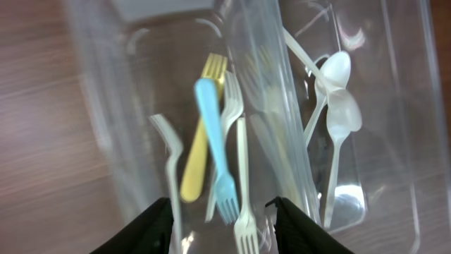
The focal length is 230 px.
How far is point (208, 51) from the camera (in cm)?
25.7
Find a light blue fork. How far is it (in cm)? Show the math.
Location: (206, 87)
Opposite edges: (203, 78), (231, 222)
Size in the image = √((231 - 203)² + (222 - 78)²) = 147 px
True size ≈ 17.1 cm
Distance from the camera = focal length × true size / size in the image = 230 × 17.1 / 147 = 26.8 cm
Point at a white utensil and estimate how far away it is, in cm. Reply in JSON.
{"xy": [244, 228], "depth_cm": 27.6}
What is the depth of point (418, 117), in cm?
31.1
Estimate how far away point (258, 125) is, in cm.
27.2
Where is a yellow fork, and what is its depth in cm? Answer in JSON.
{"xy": [215, 68], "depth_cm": 25.9}
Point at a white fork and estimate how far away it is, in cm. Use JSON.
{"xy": [234, 104], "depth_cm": 26.3}
